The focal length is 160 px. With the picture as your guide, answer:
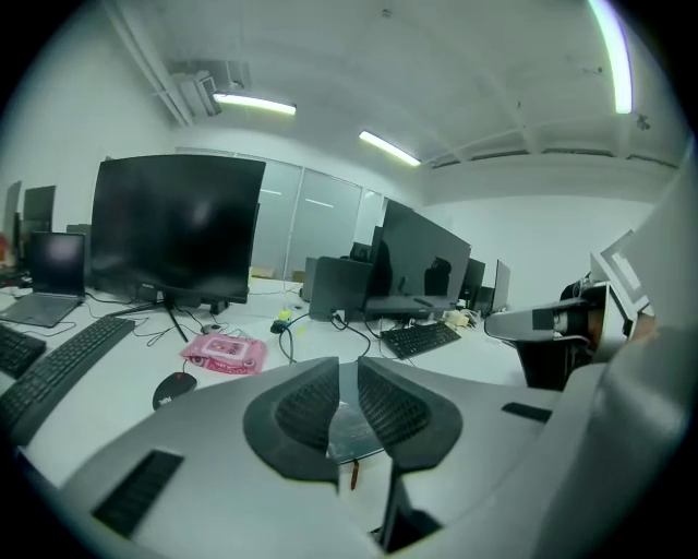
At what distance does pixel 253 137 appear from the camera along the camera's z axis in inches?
91.11

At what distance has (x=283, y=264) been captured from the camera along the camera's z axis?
302.2 cm

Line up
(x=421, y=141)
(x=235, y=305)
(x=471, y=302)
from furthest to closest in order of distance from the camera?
(x=421, y=141) > (x=471, y=302) > (x=235, y=305)

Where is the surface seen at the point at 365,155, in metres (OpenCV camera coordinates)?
(0.387, -2.715, 3.251)

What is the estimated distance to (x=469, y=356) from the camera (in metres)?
0.531

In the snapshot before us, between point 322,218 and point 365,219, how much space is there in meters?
0.984

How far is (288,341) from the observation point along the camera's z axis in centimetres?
45.2

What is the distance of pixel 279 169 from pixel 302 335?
3273 mm

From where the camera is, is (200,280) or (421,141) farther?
(421,141)

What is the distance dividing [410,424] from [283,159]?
144.12 inches

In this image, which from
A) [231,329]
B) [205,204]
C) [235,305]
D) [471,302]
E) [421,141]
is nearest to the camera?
[205,204]

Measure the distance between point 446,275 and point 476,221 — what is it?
3.227 metres

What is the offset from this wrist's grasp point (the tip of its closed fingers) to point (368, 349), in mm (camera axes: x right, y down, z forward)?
(53, 182, 387)

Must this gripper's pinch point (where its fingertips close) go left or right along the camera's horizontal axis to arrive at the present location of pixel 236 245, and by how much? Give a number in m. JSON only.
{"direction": "left", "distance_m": 0.290}

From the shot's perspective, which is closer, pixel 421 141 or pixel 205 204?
pixel 205 204

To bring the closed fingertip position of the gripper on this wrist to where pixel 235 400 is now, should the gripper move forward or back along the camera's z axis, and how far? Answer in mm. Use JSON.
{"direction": "back", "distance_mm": 61}

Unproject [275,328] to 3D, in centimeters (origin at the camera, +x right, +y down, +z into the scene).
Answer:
(-21.0, 15.0, 44.2)

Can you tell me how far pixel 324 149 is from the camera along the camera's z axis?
113.65 inches

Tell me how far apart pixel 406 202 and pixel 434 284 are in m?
3.912

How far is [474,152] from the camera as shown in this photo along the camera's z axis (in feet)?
8.679

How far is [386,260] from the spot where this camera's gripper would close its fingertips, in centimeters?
45.0

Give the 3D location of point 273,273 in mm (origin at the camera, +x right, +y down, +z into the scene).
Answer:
(-1347, -42, 2805)

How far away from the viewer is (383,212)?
368.9 centimetres

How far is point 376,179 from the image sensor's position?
3.478 m

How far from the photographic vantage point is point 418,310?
26.64 inches

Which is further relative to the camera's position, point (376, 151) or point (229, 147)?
point (376, 151)

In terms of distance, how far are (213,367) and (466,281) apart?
67.99 inches
